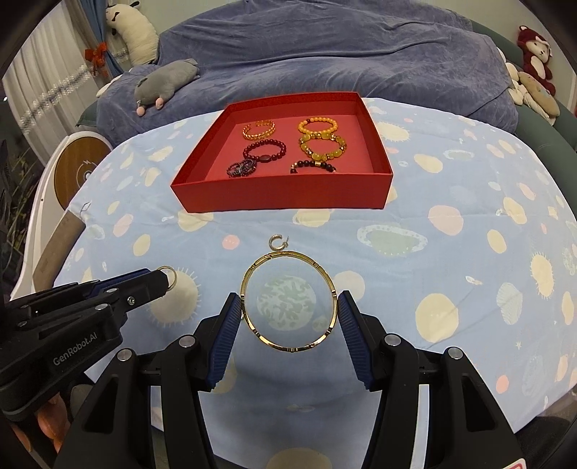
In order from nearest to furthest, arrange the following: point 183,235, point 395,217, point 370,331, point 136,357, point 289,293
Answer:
point 136,357 → point 370,331 → point 289,293 → point 395,217 → point 183,235

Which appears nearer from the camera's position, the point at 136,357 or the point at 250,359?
the point at 136,357

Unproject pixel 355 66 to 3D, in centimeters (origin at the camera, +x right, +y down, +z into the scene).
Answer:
(28.0, -75.2, 70.3)

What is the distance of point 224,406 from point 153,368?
119 millimetres

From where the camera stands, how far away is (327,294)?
7.39 inches

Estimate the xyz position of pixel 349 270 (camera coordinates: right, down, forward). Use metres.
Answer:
(0.054, 0.025, 0.197)

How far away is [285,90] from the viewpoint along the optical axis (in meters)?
0.729

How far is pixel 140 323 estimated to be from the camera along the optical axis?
0.628 ft

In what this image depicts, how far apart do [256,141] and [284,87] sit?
597 mm

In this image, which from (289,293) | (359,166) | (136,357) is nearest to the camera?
(136,357)

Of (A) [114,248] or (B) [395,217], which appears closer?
(B) [395,217]

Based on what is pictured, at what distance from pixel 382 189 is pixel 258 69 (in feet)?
3.322

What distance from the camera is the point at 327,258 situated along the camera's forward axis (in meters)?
0.206

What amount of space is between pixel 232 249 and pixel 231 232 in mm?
22

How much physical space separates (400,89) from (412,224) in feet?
2.582

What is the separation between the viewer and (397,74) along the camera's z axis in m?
0.646

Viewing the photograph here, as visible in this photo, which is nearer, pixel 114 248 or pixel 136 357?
pixel 136 357

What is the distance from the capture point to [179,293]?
20.7 cm

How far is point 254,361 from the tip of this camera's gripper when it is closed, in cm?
7.6

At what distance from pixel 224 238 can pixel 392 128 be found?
0.324 metres

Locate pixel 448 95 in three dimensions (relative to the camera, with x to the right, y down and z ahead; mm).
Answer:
(660, -611, 596)

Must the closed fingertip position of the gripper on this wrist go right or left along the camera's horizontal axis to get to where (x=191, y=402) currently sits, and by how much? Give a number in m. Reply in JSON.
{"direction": "left", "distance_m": 0.029}

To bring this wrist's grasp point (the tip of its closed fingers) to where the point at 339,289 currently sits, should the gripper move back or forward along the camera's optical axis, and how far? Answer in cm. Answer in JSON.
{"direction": "forward", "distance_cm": 5.9}

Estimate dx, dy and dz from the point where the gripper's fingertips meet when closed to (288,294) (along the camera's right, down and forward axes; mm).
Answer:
(-2, 9, 64)

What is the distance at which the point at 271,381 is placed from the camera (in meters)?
0.152

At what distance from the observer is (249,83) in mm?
748

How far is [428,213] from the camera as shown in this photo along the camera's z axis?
0.709 ft
